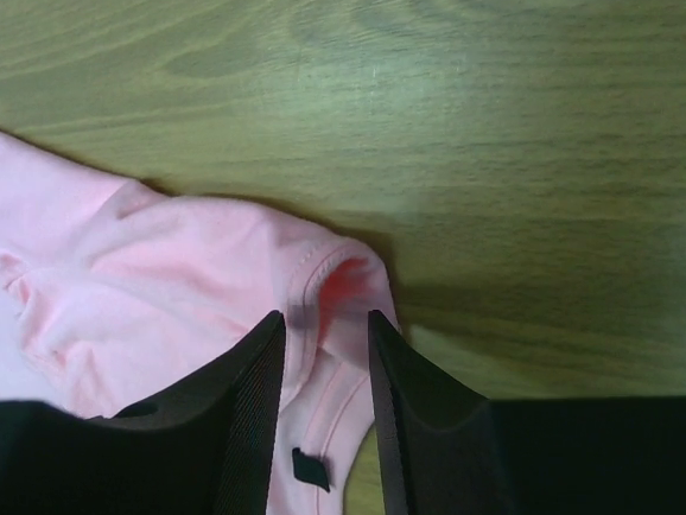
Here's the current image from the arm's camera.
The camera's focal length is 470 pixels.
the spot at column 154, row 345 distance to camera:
226 mm
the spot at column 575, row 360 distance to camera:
131 mm
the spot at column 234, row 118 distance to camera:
163 mm
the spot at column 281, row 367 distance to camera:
136 mm
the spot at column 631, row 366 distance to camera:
124 mm
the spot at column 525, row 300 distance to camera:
133 mm
